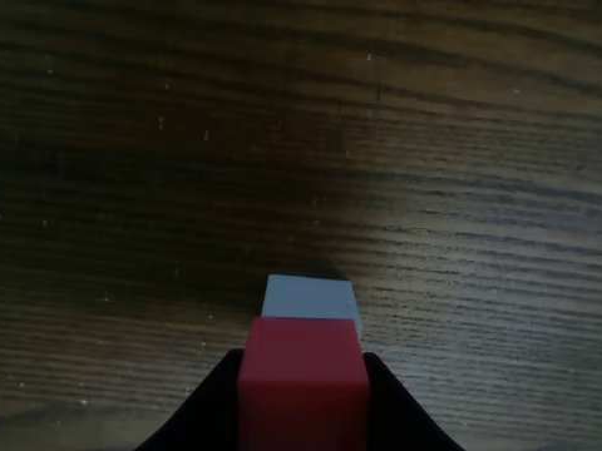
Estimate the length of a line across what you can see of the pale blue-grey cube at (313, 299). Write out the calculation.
Real size ≈ 2.6 cm
Edge pixels: (265, 292), (356, 307)
Size in the image = √((356 - 265)² + (307 - 292)²) = 92 px
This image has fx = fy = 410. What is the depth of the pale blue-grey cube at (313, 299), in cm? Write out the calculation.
Depth = focal length · real size / size in the image = 410 · 2.6 / 92 = 11.6 cm
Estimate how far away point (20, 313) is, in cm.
13.0
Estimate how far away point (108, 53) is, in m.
0.110
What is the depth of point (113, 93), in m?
0.112
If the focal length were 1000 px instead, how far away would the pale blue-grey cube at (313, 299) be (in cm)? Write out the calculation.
Depth = focal length · real size / size in the image = 1000 · 2.6 / 92 = 28.3 cm
